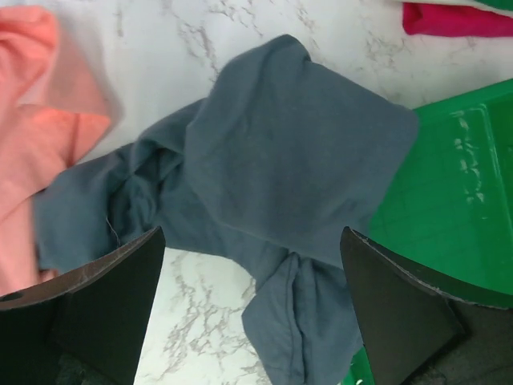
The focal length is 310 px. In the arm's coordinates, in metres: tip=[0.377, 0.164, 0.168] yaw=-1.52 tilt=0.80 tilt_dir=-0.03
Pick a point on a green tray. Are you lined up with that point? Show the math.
Green tray: pixel (444, 216)
Going straight down, the gripper lands at: (242, 215)
Error right in the picture ≈ 0.215 m
Error up in the picture ≈ -0.015 m
Picture right, in the arm's axes = (cos(yaw), sin(yaw)) = (cos(-1.52), sin(-1.52)) = (0.051, -0.999)
Picture up, in the arm's axes = (-sin(yaw), cos(yaw)) = (0.999, 0.051)
Move = error right × picture right + error up × picture up = 0.215 × (0.051, -0.999) + (-0.015) × (0.999, 0.051) = (-0.004, -0.216) m
New position = tip + move = (0.377, 0.164) + (-0.004, -0.216) = (0.373, -0.052) m
Length of the move = √((-0.004)² + (-0.216)²) = 0.216 m
Lined up (within 0.02 m)? 0.216 ≥ 0.02, so no
